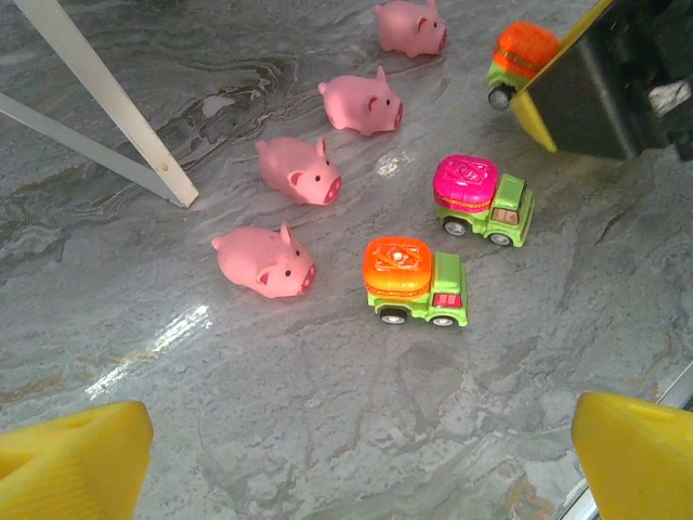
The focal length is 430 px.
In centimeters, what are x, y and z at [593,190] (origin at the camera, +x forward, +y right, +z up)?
(22.9, 13.2, 3.9)

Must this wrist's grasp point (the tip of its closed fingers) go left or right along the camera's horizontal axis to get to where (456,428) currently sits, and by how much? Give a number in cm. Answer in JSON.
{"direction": "right", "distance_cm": 4.4}

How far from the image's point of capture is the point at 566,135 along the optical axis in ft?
0.65

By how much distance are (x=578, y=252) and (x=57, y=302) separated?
0.27 meters

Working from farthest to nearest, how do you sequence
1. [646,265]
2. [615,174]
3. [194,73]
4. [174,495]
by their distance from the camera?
[194,73], [615,174], [646,265], [174,495]

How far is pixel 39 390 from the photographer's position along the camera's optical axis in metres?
0.20

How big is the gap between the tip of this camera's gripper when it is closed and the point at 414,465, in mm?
101

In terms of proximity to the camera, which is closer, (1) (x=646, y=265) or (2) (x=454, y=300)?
(2) (x=454, y=300)

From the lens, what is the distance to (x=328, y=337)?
205 millimetres

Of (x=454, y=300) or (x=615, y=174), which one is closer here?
(x=454, y=300)

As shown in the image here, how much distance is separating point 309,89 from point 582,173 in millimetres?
176

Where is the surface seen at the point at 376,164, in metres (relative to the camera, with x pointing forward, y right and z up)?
(0.249, 0.014, 0.057)

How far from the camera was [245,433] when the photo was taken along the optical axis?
188mm

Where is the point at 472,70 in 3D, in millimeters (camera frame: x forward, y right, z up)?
(277, 79, 125)

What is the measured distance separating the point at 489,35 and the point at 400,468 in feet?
0.92

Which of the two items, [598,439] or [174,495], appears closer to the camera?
[598,439]

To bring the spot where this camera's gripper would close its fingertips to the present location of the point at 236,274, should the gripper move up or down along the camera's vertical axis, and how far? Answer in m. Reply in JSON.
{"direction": "up", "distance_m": 0.029}

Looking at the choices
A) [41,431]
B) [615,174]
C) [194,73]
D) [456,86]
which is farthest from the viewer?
[194,73]

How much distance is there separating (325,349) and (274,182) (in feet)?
0.31

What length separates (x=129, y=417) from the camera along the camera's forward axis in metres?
0.09

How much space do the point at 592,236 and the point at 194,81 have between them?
27.1cm

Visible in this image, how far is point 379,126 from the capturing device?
24.8 cm

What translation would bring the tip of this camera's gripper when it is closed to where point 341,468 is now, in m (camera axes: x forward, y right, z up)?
(0.086, -0.006, -0.053)

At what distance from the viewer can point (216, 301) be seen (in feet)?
0.71

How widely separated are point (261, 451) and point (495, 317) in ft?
0.40

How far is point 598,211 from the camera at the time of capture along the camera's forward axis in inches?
8.79

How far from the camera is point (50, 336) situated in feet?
0.71
